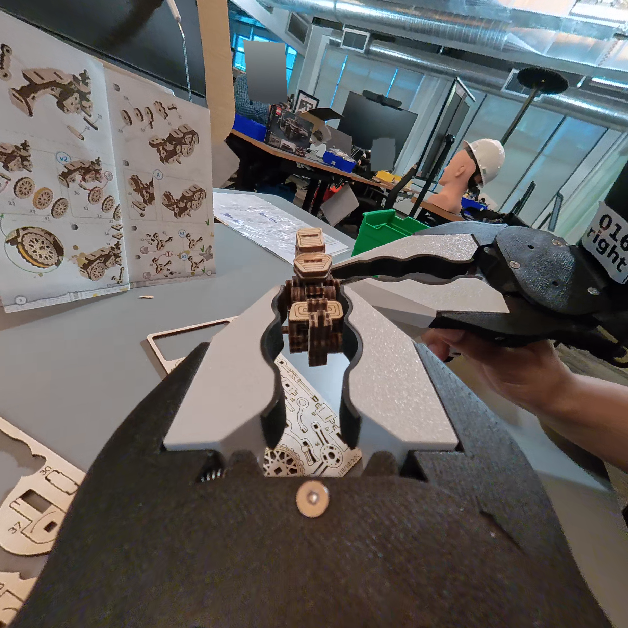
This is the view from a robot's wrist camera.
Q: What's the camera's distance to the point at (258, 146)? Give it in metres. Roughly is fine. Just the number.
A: 2.04
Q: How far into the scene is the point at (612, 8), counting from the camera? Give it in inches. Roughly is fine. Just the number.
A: 107
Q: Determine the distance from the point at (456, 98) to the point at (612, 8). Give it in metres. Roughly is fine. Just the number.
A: 3.79
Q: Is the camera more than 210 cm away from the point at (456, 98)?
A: No.
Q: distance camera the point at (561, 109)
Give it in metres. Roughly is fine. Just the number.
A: 4.43
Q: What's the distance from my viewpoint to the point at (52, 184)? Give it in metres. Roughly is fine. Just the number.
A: 0.18
